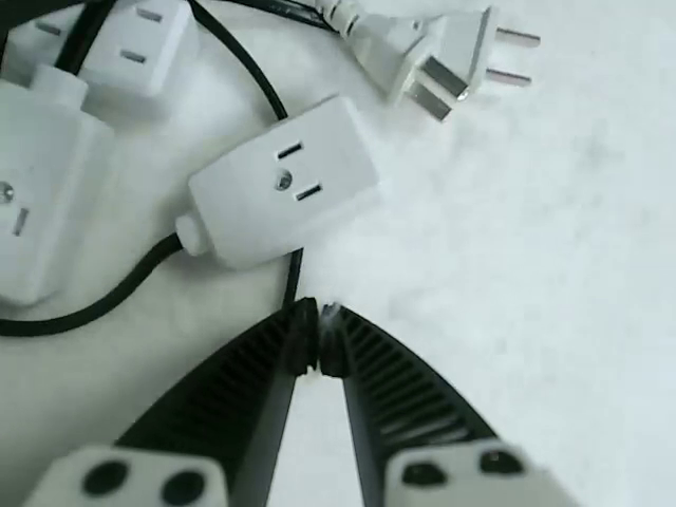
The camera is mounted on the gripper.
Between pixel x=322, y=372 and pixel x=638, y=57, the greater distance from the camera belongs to pixel x=638, y=57.
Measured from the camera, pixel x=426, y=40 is one hundred forty-one millimetres away.
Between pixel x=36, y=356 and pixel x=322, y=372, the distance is seventy-seven millimetres.
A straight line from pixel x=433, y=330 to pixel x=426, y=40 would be eighty-seven millimetres long.
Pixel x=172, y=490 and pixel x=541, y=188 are one hundred thirty-six millimetres apart.
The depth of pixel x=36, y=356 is one hundred twenty-eight millimetres.
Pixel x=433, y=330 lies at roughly one hundred forty-six millimetres from the camera.
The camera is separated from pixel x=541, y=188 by one hundred fifty-six millimetres.
